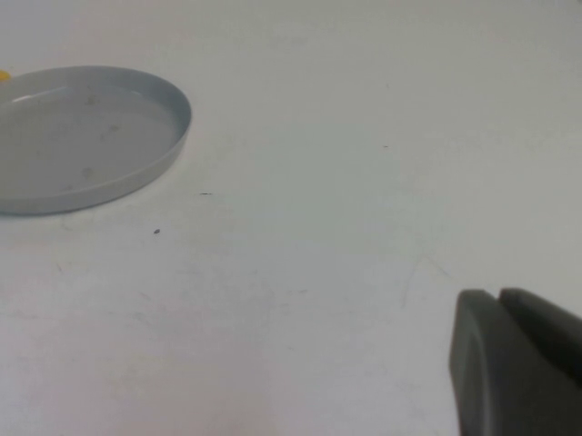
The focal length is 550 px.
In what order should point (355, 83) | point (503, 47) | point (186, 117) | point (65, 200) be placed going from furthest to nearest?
point (503, 47) > point (355, 83) > point (186, 117) > point (65, 200)

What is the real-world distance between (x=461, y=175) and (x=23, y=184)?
1.041 feet

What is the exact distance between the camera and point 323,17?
2.116 ft

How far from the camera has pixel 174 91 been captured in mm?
462

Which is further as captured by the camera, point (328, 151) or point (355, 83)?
point (355, 83)

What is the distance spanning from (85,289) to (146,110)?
0.200 m

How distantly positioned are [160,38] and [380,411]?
0.455 m

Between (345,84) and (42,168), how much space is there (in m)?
0.280

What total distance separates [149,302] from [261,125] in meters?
0.204

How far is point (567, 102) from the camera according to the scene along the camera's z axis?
516 millimetres

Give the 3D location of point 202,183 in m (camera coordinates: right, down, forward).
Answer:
(-0.058, -0.029, 0.394)

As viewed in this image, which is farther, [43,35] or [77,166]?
[43,35]

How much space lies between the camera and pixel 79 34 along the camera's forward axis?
56.9cm

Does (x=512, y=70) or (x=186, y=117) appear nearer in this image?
(x=186, y=117)

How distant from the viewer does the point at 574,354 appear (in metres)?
0.088

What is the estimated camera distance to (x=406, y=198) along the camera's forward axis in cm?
39.5

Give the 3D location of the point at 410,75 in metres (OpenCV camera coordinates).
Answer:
(0.126, -0.147, 0.544)

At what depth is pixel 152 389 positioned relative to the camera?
0.269 m

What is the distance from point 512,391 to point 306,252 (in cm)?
27.1

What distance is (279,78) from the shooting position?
1.721ft

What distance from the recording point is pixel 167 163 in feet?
1.308

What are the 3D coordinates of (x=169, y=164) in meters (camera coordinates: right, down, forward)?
(-0.084, -0.044, 0.403)

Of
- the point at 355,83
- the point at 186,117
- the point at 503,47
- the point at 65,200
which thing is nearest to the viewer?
the point at 65,200
